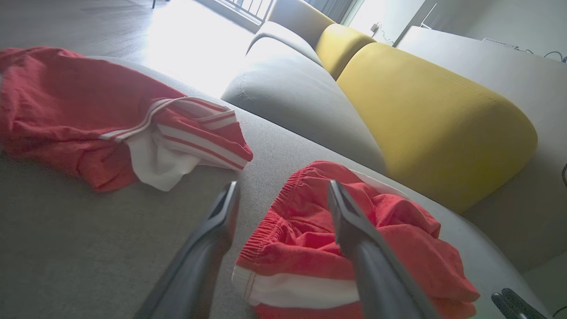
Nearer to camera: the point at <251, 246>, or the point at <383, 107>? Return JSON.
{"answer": "point at <251, 246>"}
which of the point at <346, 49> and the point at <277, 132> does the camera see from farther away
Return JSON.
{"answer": "point at <346, 49>"}
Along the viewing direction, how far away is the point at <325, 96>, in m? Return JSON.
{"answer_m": 0.868}
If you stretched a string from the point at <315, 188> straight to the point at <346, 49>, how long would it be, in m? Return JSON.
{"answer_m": 1.692}
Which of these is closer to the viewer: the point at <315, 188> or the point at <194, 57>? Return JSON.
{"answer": "point at <315, 188>"}
